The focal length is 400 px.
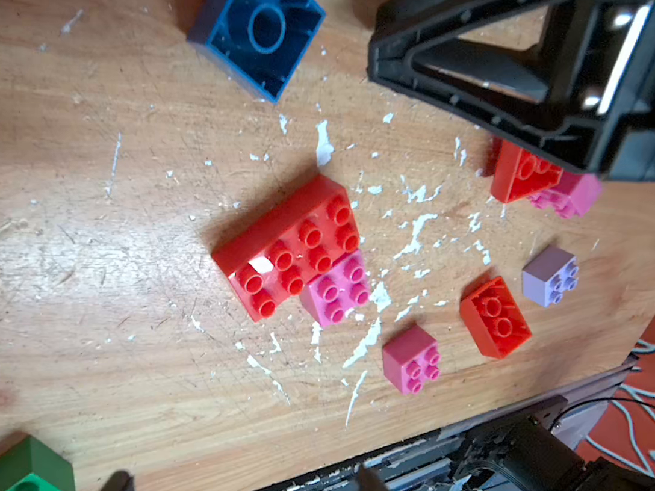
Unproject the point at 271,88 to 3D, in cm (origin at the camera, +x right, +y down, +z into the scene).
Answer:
(-2.0, -5.1, 14.1)

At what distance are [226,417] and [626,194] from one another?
37.7 centimetres

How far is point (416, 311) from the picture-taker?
0.968 ft

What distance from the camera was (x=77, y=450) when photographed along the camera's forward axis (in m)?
0.173

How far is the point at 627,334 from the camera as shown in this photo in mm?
614

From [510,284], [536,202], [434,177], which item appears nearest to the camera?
[434,177]

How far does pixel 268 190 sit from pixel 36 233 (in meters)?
0.095

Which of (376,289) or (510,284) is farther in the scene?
(510,284)

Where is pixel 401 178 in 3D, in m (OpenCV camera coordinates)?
(0.036, -0.033, 0.229)

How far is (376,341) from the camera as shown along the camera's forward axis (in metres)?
0.283

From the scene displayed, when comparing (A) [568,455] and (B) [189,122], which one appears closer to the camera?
(B) [189,122]

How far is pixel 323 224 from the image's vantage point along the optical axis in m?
0.184

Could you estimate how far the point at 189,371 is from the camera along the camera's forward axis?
0.642 ft

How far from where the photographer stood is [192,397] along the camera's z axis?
20.4cm

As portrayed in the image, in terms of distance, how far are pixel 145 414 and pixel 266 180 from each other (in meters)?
0.127

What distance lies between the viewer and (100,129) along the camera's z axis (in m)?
0.127

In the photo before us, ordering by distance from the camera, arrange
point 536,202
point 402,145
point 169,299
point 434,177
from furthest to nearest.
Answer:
point 536,202 → point 434,177 → point 402,145 → point 169,299

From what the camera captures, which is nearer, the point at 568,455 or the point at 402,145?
the point at 402,145

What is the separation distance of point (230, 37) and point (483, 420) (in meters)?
0.465

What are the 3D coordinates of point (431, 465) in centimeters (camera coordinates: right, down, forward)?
(10.4, 21.8, 45.5)

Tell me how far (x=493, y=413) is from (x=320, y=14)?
46.0cm

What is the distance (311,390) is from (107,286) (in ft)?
0.513

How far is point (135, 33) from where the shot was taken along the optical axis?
0.124m
